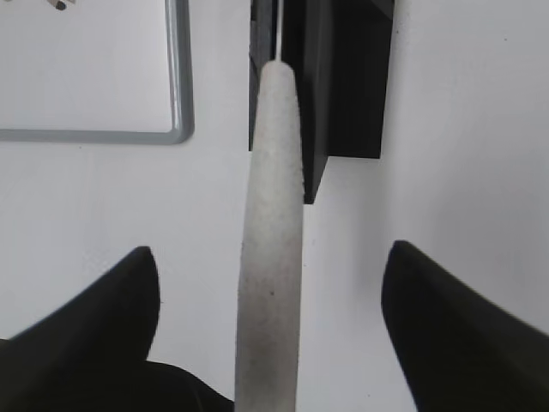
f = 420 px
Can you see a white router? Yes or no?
no

Give a pixel on a black stand, and its distance along the optical axis in inches.
(343, 77), 9.3 inches

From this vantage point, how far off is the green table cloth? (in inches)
green table cloth not visible

